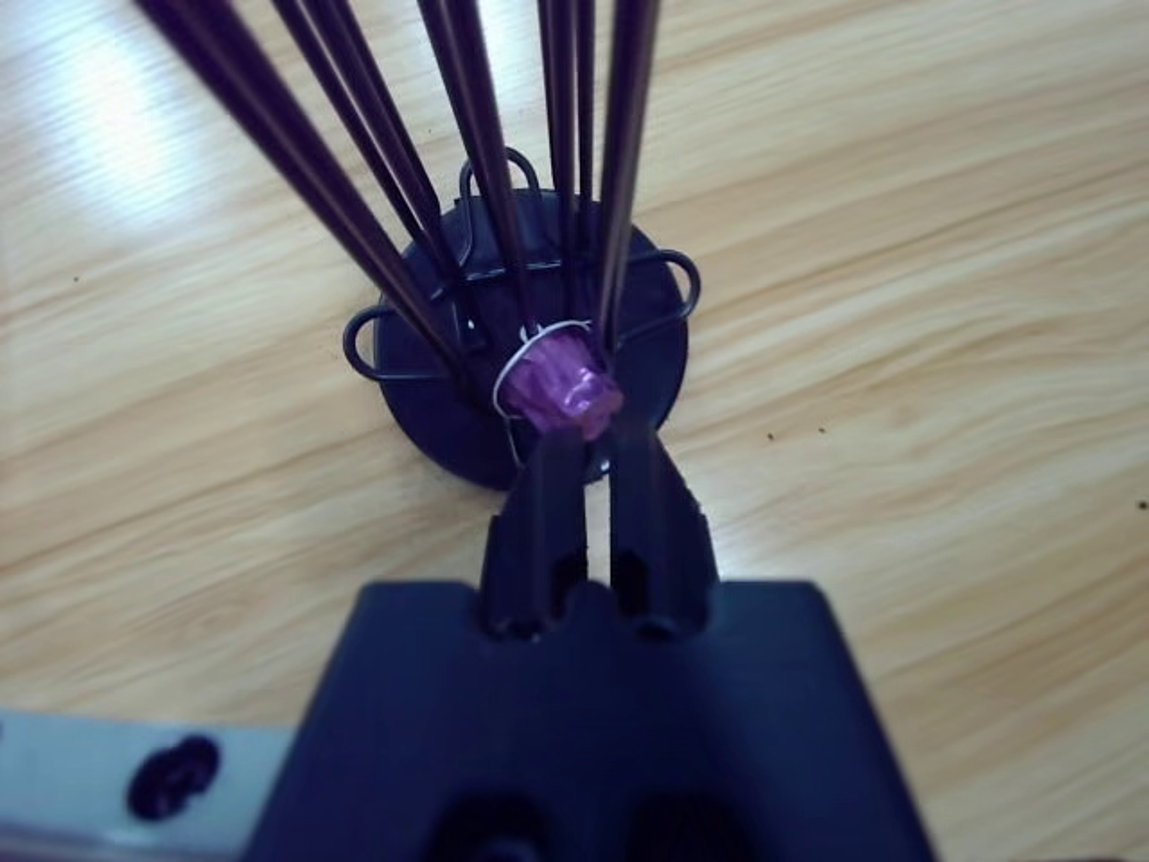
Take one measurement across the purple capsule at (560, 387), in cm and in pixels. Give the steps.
Real span ≈ 3.0 cm
Opposite edges: (509, 411), (602, 368)
Apparent span = √((602 − 509)² + (411 − 368)²) = 102 px
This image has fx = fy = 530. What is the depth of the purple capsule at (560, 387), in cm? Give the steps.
Distance = focal length × real span ÷ apparent span = 530 × 3.0 ÷ 102 = 15.6 cm
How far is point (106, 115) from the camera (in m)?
0.20
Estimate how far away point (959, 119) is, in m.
0.21
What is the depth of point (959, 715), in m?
0.18
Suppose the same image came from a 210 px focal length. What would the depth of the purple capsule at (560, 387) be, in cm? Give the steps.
Distance = focal length × real span ÷ apparent span = 210 × 3.0 ÷ 102 = 6.2 cm
